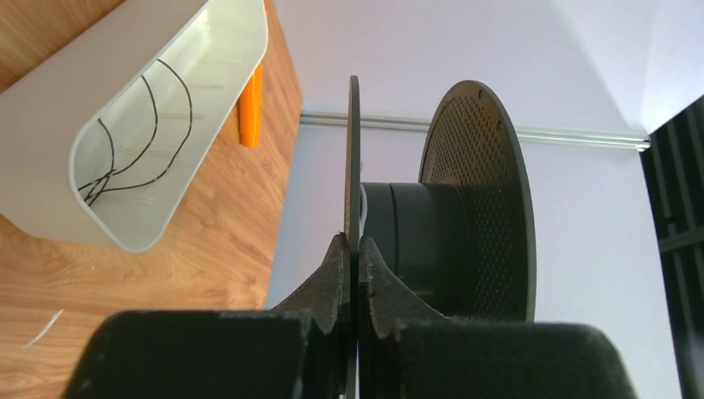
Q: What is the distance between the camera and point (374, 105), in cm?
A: 97.0
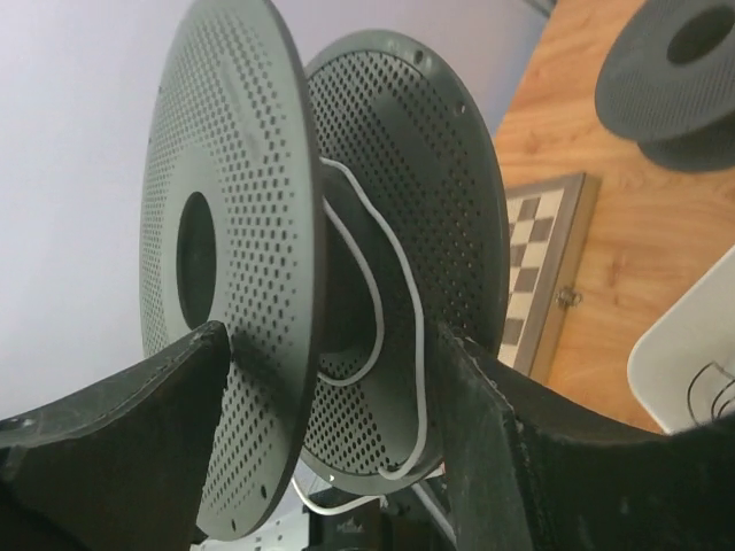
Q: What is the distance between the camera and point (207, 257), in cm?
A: 20.1
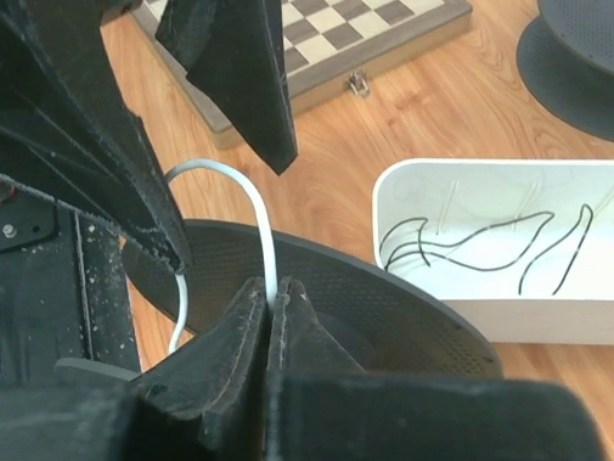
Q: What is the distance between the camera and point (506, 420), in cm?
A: 3.3
